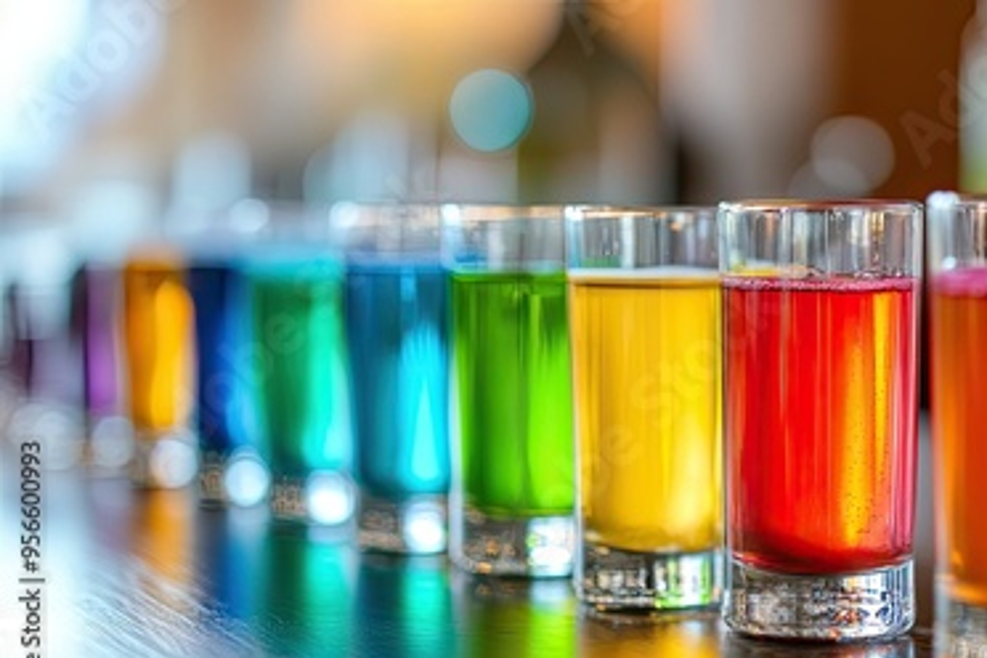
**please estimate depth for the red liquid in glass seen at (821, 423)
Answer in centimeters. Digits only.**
68.8

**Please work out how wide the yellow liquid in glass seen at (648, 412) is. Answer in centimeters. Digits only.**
3.2

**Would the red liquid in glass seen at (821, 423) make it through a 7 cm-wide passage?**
yes

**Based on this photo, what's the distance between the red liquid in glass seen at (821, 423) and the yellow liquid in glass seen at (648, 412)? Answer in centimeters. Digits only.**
5.7

